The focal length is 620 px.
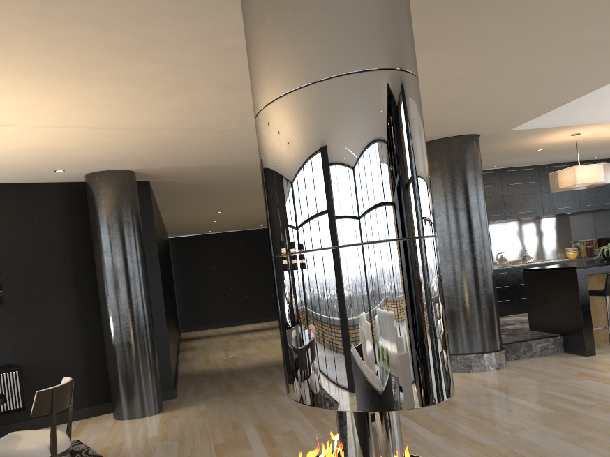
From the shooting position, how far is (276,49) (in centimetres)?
237

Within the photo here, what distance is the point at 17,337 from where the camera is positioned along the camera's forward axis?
6.66m

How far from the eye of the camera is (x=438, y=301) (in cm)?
221

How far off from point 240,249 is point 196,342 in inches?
170

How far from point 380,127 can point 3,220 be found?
19.0ft

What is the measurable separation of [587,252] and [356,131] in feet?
34.7

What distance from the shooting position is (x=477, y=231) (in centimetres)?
713

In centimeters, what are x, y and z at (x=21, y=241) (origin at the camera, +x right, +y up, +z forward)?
(-314, -15, 681)

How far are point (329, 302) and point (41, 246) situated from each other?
560 cm

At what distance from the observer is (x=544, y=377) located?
251 inches

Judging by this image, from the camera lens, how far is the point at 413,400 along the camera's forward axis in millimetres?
2106

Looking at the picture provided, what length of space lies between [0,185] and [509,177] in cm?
784

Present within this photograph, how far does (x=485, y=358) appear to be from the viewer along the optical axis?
7.02 metres

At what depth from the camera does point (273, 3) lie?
93.3 inches

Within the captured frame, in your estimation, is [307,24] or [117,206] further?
[117,206]

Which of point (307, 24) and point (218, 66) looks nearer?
point (307, 24)

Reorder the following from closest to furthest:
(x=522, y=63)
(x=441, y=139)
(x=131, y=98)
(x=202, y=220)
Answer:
(x=131, y=98) → (x=522, y=63) → (x=441, y=139) → (x=202, y=220)

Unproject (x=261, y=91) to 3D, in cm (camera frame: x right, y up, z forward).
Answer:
(-17, 54, 250)

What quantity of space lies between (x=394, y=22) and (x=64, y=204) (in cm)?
580

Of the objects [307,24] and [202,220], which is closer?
[307,24]

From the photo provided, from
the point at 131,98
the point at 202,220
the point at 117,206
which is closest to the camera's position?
the point at 131,98

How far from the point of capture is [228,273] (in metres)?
17.7

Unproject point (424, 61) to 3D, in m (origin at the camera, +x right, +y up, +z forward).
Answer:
(0.82, 1.14, 4.32)
